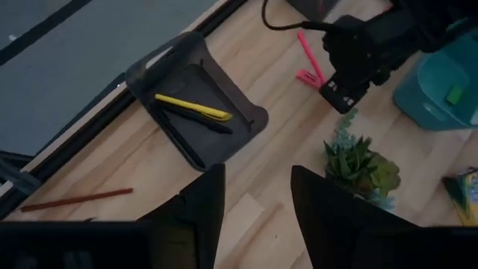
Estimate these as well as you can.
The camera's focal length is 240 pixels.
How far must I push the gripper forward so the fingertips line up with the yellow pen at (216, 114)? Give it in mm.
314mm from the fingertips.
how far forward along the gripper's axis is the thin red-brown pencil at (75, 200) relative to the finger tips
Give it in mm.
223mm along the approach axis.
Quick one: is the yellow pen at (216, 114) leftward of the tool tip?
Yes.
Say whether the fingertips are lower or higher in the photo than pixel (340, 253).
The fingertips are higher in the photo.
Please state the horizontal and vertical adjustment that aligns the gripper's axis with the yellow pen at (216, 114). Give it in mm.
Move 53mm left and 53mm down.
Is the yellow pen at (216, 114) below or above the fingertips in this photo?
In the photo, the yellow pen at (216, 114) is above the fingertips.
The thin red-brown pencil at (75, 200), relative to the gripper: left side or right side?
Left, judging by the image.
